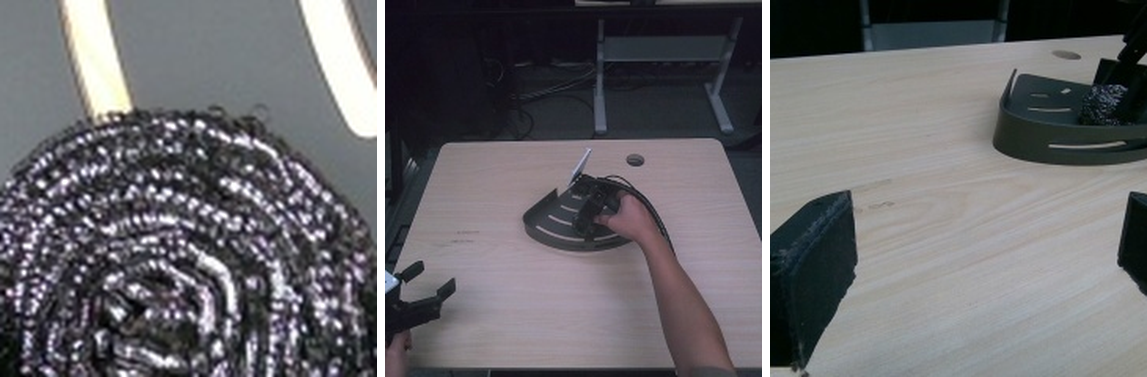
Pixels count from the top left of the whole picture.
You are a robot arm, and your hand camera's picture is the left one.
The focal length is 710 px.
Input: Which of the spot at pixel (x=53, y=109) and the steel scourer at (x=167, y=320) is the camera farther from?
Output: The spot at pixel (x=53, y=109).
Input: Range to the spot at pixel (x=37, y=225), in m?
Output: 0.079 m or so.
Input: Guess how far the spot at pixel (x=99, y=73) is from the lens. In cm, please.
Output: The spot at pixel (x=99, y=73) sits about 12.9 cm away.
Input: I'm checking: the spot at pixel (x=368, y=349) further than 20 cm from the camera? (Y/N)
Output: N
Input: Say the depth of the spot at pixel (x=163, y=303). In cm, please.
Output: 7.5 cm.
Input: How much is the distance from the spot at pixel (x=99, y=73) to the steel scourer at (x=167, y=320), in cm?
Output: I'd say 6.6 cm.
